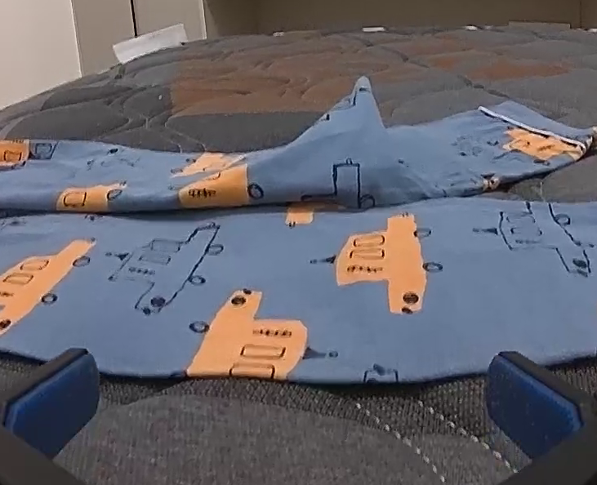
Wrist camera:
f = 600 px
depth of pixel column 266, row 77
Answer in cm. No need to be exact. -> around 87 centimetres
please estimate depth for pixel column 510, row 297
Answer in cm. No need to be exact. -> around 24 centimetres
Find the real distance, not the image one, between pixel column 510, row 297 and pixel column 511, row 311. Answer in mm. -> around 11 millimetres
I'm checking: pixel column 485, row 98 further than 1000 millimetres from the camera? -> no
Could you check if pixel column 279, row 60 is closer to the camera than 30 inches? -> no
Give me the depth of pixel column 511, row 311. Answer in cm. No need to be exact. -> around 23 centimetres
